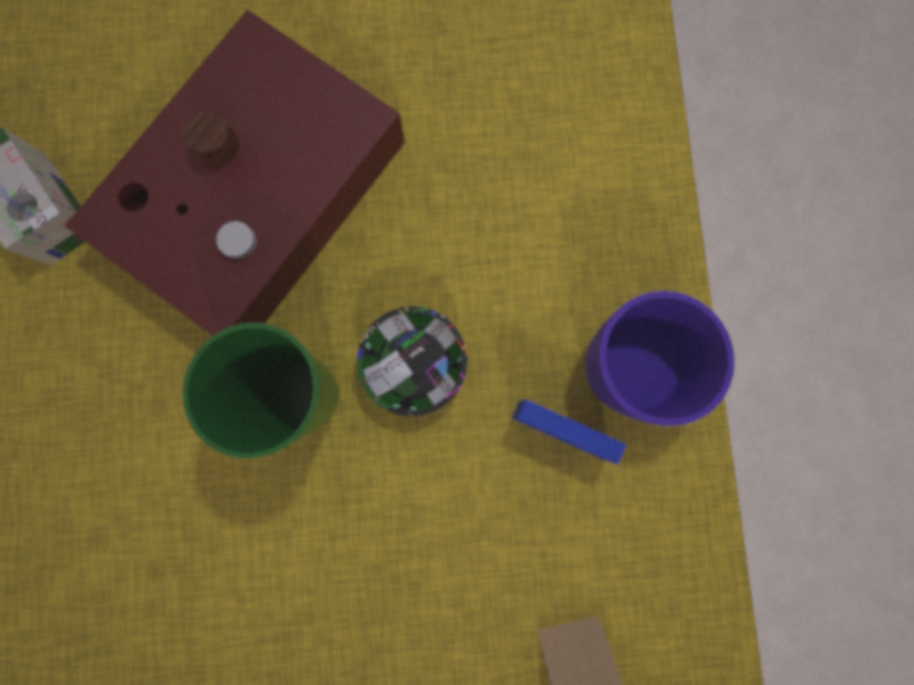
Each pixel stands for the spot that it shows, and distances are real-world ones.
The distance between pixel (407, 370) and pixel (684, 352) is 21.1 centimeters.
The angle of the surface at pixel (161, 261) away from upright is 90°.
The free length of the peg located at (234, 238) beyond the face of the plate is 0.7 centimeters.
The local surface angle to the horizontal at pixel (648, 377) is 0°.
